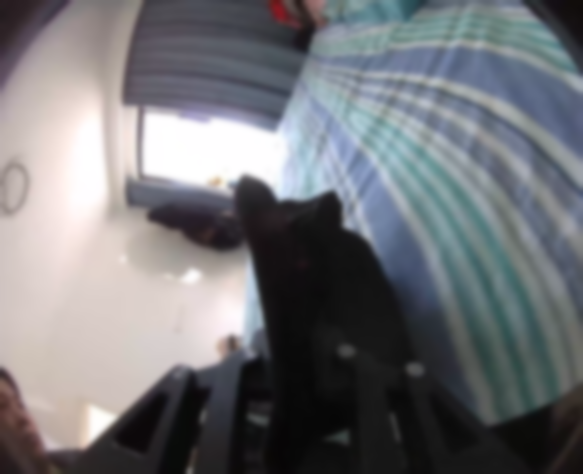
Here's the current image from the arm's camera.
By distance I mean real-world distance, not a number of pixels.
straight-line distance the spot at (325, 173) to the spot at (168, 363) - 90.3 inches.
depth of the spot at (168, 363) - 70.7 inches.
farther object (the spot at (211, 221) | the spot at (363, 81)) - The spot at (211, 221).
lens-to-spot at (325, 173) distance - 18.0 inches.
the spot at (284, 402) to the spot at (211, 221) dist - 111.1 inches.
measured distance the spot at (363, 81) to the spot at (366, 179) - 10.1 inches.
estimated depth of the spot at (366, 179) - 11.2 inches.
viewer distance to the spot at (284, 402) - 2.5 inches.
